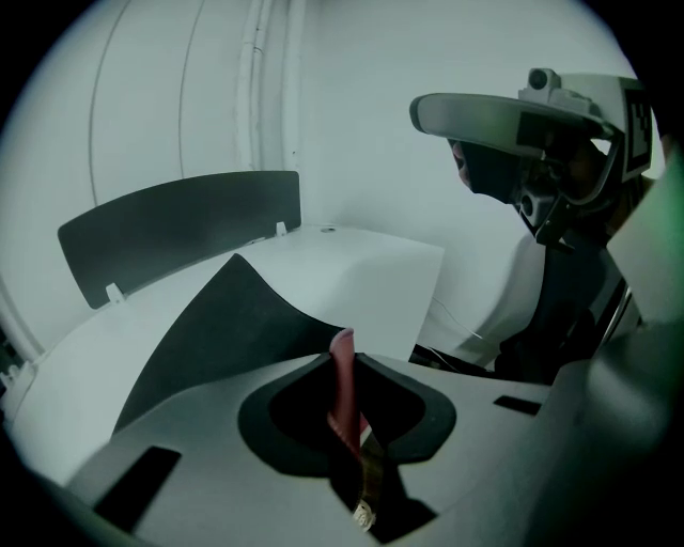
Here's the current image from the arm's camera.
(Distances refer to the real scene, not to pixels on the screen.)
I'd like to know the distance between the point at [325, 167] and the point at [215, 263].
I'd say 65.9 centimetres.

Depth estimate for the point at [218, 199], please.
Roughly 43.6 centimetres from the viewpoint.

Is the point at [215, 263] located more distant from the camera compared to the point at [324, 128]? Return a boolean.
false

I want the one farther from the camera, the point at [457, 211] or the point at [325, 167].
The farther one is the point at [325, 167].

is the point at [389, 298] nearer to camera compared to the point at [215, 191]
Return a boolean.
true

